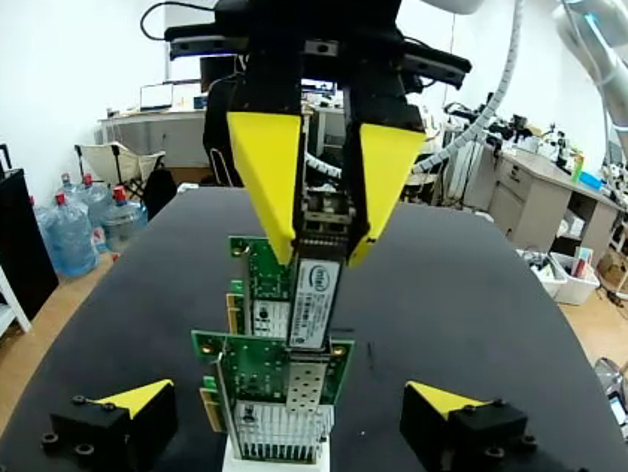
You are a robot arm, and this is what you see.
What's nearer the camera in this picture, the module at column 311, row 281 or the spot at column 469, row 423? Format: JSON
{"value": "spot at column 469, row 423"}

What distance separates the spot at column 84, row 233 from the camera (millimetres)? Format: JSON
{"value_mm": 1396}

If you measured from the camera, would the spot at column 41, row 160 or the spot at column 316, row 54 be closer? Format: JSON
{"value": "spot at column 316, row 54"}

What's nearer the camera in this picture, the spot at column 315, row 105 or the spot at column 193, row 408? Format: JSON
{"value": "spot at column 193, row 408"}

